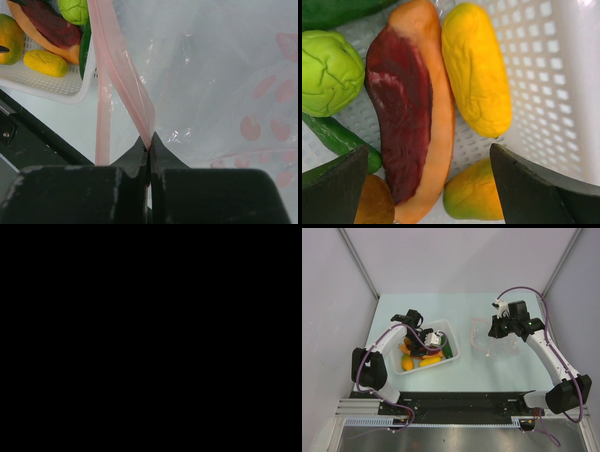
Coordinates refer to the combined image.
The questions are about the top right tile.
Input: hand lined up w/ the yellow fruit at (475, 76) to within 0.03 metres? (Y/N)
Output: N
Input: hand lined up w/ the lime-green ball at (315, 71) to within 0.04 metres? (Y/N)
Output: N
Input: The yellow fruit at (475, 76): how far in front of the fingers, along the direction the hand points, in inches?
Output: About 1.8 inches
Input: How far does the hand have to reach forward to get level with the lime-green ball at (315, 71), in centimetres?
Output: About 4.1 centimetres
